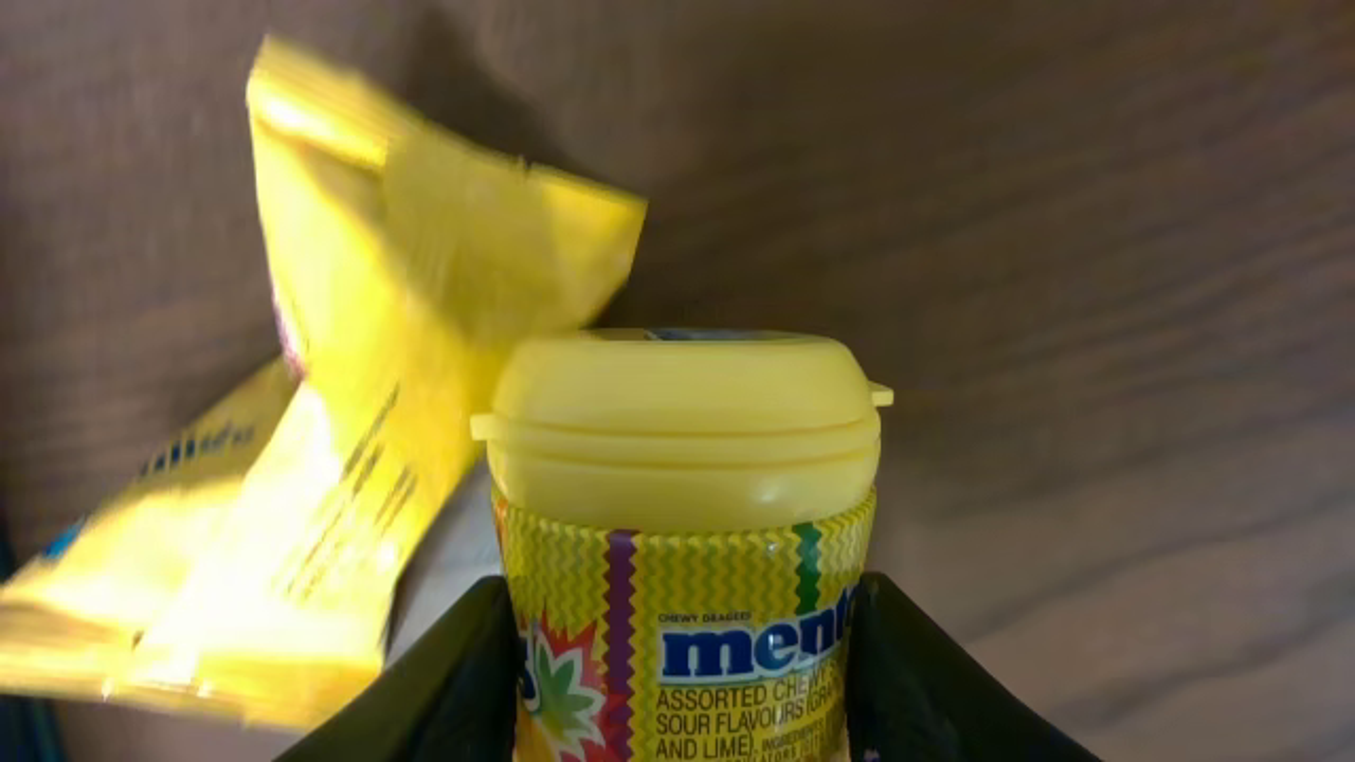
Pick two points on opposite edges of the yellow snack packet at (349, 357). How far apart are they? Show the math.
Physical size ≈ 10.9 cm
Edge pixels: (180, 711), (456, 137)
Apparent size = sqrt((456 - 180)^2 + (711 - 137)^2) = 637 px
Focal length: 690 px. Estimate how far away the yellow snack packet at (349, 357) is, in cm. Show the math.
Depth = focal length * physical size / apparent size = 690 * 10.9 / 637 = 11.8 cm
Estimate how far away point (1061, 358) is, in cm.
12.4
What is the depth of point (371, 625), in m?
0.124
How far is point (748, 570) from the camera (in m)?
0.074
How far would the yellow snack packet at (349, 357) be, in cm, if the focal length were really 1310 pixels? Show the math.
Depth = focal length * physical size / apparent size = 1310 * 10.9 / 637 = 22.4 cm
